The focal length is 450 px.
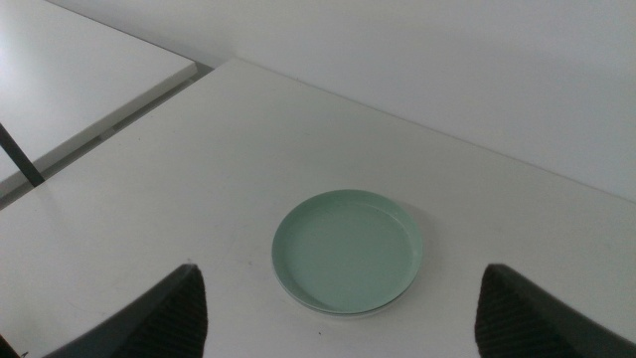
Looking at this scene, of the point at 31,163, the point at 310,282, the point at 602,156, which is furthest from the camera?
the point at 31,163

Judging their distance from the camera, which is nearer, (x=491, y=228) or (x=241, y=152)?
(x=491, y=228)

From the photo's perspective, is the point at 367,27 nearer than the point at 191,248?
No

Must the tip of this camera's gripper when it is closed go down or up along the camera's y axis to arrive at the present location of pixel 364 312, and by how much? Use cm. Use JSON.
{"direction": "down", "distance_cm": 11.8}

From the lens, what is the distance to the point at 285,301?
0.538 m

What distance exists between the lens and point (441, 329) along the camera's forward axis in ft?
1.650

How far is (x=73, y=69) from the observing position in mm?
933

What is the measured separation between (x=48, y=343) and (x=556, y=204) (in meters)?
0.660

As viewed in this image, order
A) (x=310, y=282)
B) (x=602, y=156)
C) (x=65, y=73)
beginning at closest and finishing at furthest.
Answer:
(x=310, y=282)
(x=602, y=156)
(x=65, y=73)

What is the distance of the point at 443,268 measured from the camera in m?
0.557

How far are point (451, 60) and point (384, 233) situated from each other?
0.861 feet

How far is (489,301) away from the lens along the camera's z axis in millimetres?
111

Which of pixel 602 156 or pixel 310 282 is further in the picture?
pixel 602 156

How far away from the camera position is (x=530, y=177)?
64.7 centimetres

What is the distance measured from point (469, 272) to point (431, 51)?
0.313 meters

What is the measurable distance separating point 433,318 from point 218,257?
27.8 cm

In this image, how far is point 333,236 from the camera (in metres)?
0.588

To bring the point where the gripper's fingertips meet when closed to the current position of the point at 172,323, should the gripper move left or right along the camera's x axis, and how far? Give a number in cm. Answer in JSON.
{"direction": "left", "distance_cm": 3.7}

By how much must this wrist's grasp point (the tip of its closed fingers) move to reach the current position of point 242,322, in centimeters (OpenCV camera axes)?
(-9.4, 13.6, 40.5)

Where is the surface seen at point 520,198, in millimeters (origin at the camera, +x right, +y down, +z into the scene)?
(278, 27, 623)

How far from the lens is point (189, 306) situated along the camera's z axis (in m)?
0.104

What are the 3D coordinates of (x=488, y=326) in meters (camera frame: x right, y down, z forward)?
(0.042, 0.037, 0.112)

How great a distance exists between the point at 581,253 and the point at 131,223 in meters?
0.595

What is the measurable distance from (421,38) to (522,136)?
0.654 ft

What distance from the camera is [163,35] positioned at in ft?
3.393

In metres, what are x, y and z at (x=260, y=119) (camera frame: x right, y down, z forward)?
(-0.099, -0.101, 0.776)

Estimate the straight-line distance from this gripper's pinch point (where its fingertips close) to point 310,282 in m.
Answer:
0.434
